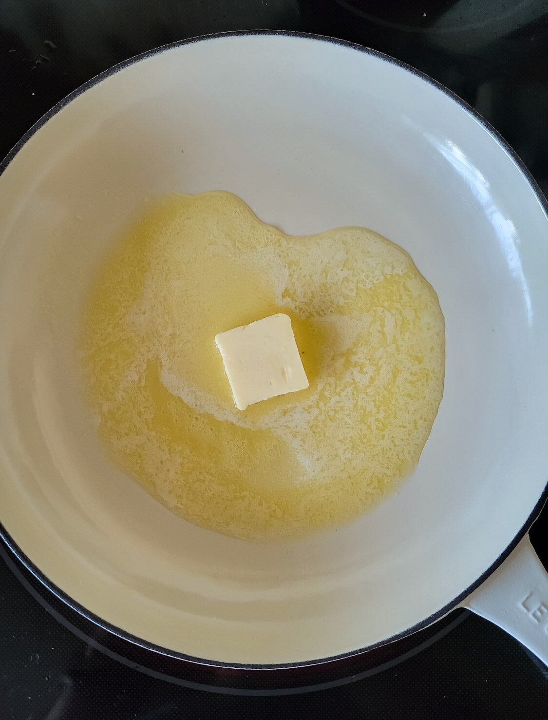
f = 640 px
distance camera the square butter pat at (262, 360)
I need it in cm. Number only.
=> 25.8
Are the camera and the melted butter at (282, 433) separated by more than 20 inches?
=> Nope
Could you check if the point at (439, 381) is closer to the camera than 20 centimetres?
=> Nope
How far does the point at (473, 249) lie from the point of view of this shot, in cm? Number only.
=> 26.7
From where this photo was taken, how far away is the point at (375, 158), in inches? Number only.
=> 10.5
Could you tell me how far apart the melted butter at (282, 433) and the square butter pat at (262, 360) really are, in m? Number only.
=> 0.035
